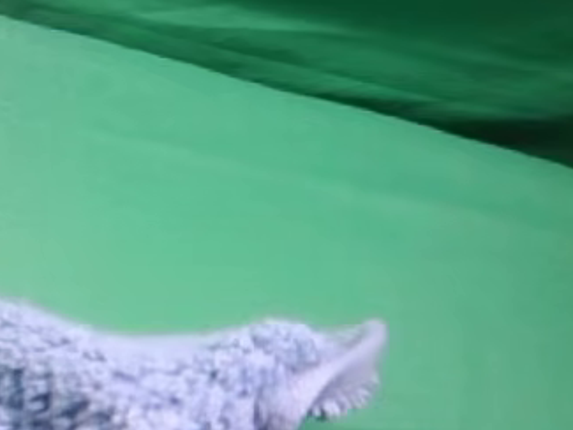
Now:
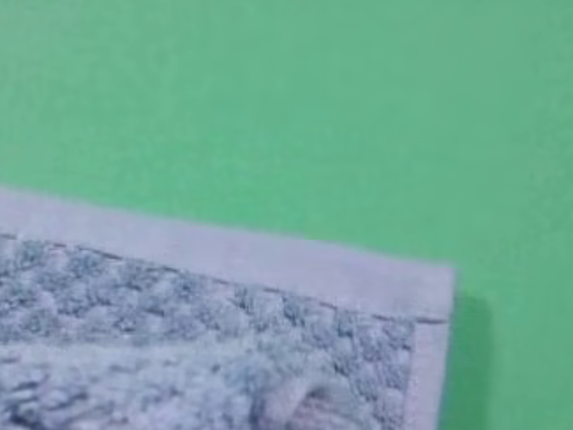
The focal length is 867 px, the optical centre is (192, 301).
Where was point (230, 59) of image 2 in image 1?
out of view
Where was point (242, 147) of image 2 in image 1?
out of view
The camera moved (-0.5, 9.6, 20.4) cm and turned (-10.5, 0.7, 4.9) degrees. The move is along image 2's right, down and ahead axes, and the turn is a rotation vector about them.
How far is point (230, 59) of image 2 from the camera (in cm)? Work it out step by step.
Match in image 1: out of view, so can't triangulate
Depth by eye ≈ 21.3 cm
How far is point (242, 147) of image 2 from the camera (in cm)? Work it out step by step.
Match in image 1: out of view, so can't triangulate
Depth by eye ≈ 20.9 cm
